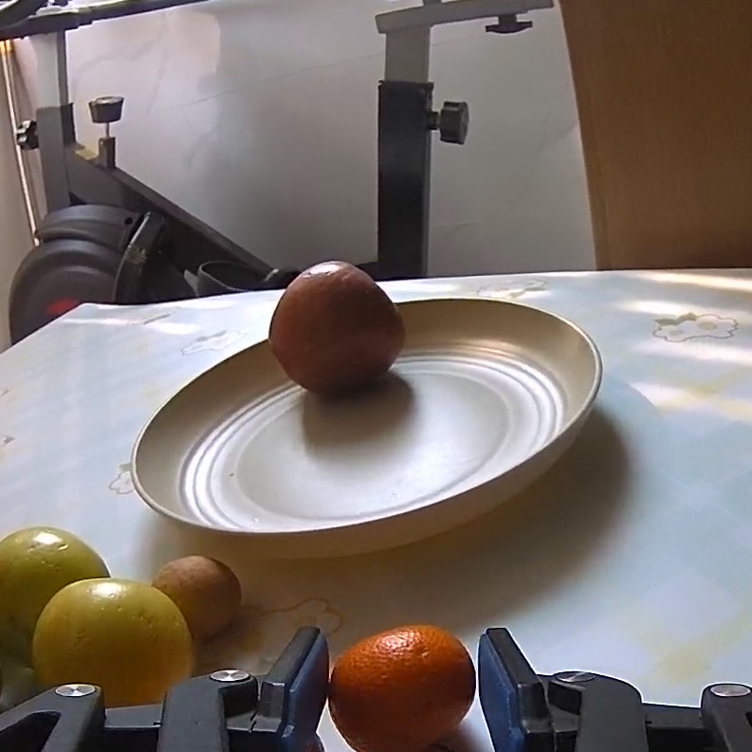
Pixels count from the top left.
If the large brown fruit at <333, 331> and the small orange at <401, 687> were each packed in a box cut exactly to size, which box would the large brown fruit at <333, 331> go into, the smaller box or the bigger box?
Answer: The bigger box
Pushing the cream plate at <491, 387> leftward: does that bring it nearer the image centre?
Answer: Yes
